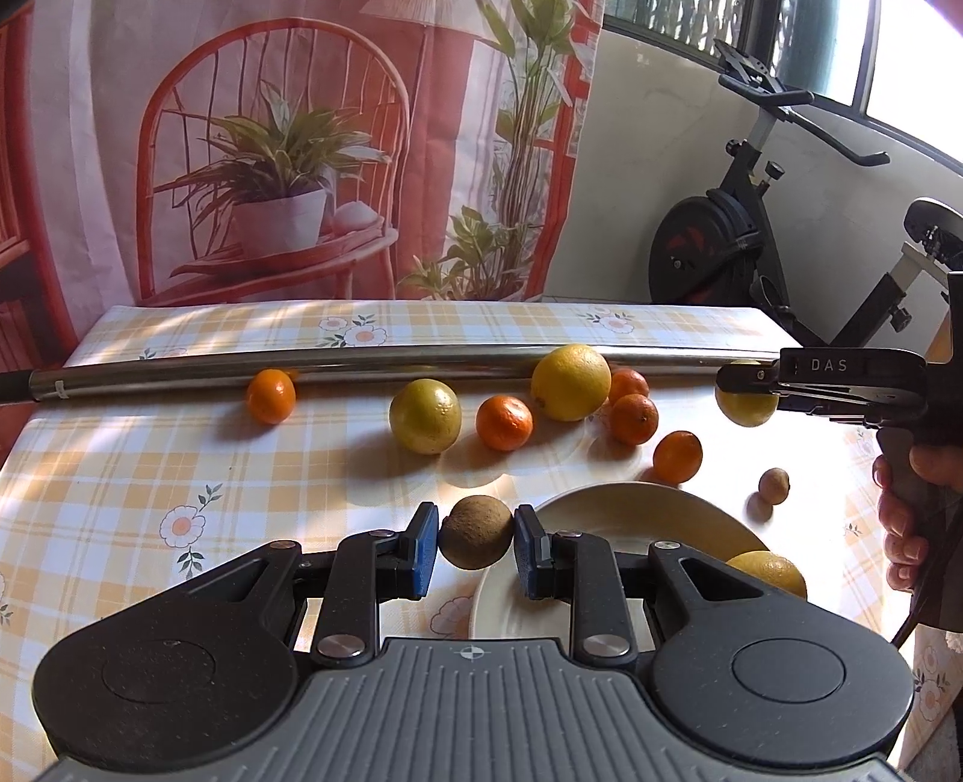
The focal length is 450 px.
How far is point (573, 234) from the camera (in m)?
1.412
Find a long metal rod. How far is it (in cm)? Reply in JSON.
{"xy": [389, 362], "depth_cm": 33.2}
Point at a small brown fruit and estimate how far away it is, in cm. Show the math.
Location: (476, 530)
Edge pixels: (455, 565), (499, 500)
Span in the image = √((499 − 455)² + (565 − 500)²) = 78 px
True span ≈ 2.6 cm
Depth = focal length × true span / span in the image = 450 × 2.6 / 78 = 15.0 cm
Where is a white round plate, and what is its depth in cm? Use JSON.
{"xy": [630, 514], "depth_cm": 26.0}
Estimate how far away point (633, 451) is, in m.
0.324
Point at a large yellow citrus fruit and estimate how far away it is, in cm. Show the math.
Location: (573, 378)
Edge pixels: (550, 353), (592, 412)
Span in the image = √((592 − 550)² + (412 − 353)²) = 72 px
True span ≈ 5.3 cm
Depth = focal length × true span / span in the image = 450 × 5.3 / 72 = 33.1 cm
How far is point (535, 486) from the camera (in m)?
0.289
